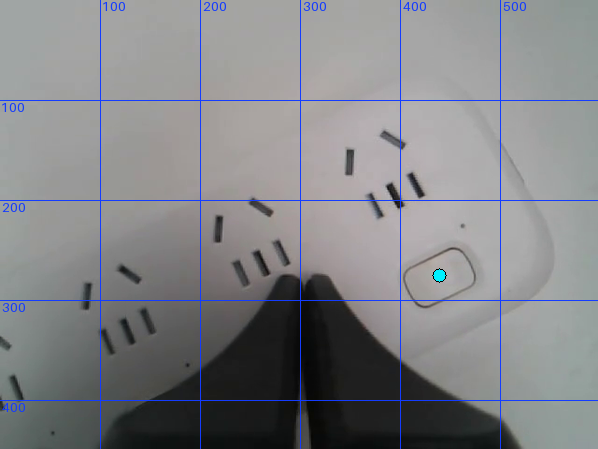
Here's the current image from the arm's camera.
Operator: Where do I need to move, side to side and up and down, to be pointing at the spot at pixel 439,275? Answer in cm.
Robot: Right: 3.7 cm; up: 1.1 cm.
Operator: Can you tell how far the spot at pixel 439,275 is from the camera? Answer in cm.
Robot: 12.6 cm.
